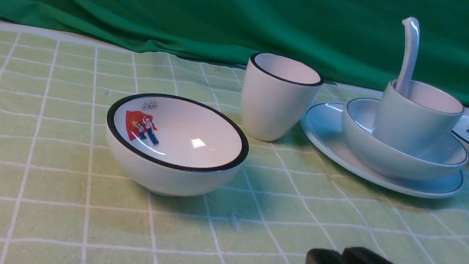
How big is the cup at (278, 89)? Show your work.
Actual size ≈ 9.5 cm
Edges: (260, 140), (290, 58)
Size in pixels = sqrt((290 - 260)^2 + (140 - 58)^2) = 87 px
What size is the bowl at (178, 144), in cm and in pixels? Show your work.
Actual size ≈ 11.1 cm
Edges: (108, 145), (248, 145)
Size in pixels = 248 - 108 = 140 px
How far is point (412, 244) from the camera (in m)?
0.38
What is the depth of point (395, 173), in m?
0.42
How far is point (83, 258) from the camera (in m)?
0.28
